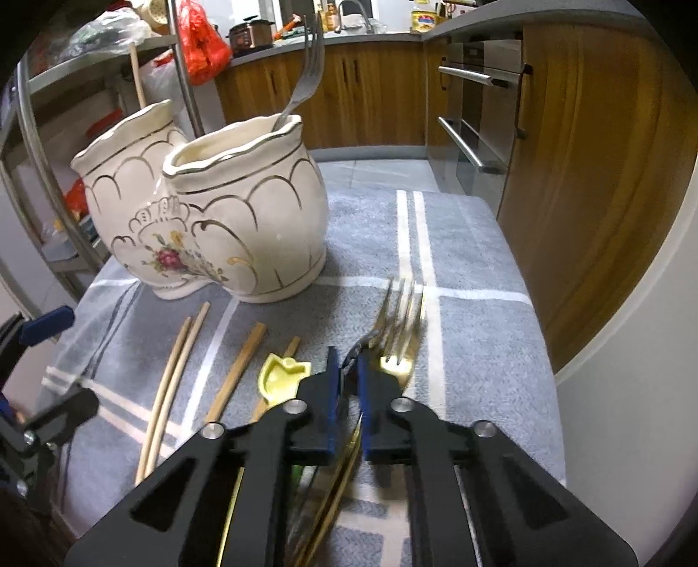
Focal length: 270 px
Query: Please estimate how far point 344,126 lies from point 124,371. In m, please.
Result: 1.559
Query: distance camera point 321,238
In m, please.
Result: 0.155
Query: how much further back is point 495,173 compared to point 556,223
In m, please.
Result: 0.207
